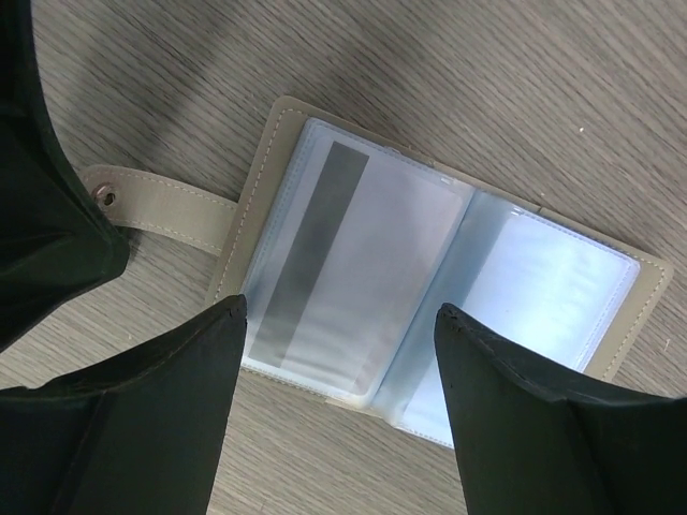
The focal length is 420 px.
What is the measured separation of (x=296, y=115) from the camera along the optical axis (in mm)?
145

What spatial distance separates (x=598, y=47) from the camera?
0.142 m

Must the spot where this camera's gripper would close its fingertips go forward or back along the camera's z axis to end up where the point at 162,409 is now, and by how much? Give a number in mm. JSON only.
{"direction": "back", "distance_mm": 66}

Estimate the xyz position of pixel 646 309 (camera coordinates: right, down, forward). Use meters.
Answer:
(0.123, 0.021, 0.169)

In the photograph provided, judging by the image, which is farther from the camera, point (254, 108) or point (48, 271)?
point (254, 108)

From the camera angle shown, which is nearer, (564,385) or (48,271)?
(564,385)

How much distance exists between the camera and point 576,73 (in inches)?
5.67

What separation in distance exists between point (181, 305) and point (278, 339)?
0.041 meters

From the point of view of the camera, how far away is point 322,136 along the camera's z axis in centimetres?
13.8

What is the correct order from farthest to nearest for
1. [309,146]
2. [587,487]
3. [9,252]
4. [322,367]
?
[322,367]
[309,146]
[9,252]
[587,487]

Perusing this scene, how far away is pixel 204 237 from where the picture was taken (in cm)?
15.6

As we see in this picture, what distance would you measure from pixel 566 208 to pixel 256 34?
0.127m

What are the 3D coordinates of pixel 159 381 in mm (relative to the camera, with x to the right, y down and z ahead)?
(-36, 24, 81)

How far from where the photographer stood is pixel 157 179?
0.149 metres

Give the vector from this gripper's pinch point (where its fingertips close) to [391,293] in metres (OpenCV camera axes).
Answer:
(0.019, -0.005, 0.003)

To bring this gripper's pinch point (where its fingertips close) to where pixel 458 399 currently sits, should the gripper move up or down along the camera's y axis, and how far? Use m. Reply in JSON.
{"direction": "down", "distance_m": 0.021}

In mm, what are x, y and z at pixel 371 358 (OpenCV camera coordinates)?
(10, 39, 160)

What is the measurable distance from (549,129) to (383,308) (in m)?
0.087

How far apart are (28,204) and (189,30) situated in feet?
0.250

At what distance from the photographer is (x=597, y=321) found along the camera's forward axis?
0.511 ft

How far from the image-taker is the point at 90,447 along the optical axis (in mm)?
60

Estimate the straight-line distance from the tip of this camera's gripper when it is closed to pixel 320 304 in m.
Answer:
0.007

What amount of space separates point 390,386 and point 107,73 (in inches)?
5.94

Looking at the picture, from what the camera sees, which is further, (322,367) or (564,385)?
(322,367)

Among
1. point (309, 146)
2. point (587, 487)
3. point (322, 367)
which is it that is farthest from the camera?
point (322, 367)

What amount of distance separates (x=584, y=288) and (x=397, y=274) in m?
0.068

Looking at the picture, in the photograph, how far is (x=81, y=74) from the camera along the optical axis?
139mm
